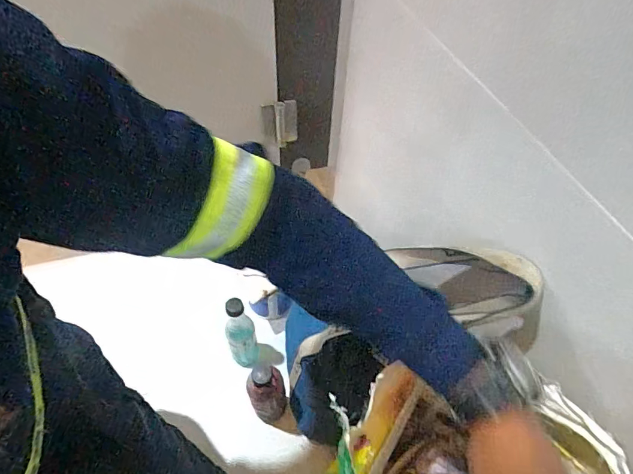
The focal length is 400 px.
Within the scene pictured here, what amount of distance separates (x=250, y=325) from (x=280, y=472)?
260 mm

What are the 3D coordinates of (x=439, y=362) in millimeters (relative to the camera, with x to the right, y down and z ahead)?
(111, 114, 361)

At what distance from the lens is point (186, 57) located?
0.784 metres

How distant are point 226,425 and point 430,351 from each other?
1.747ft

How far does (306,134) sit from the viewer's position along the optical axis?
2.852 feet

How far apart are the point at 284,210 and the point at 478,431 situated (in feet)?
0.739

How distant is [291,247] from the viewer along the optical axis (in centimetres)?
35.4

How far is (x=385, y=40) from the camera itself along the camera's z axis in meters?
0.554

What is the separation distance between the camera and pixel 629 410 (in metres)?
0.336

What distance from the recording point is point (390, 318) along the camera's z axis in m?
0.364

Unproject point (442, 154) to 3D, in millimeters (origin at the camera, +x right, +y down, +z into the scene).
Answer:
(184, -120, 581)

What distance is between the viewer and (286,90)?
77.5 centimetres

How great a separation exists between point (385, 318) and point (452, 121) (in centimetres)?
28.6

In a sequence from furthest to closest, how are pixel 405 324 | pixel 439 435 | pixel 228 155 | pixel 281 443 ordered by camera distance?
1. pixel 281 443
2. pixel 439 435
3. pixel 405 324
4. pixel 228 155

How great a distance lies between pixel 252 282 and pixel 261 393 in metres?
0.217

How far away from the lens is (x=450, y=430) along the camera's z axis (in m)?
0.494

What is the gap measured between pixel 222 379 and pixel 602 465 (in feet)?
2.015

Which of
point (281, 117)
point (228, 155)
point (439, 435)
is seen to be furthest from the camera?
point (281, 117)

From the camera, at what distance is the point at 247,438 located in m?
0.740

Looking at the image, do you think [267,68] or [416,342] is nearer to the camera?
[416,342]

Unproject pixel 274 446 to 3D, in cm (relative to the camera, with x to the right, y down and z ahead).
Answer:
(-7.8, 38.6, 73.4)

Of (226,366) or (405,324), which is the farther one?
(226,366)

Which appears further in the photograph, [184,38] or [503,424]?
[184,38]
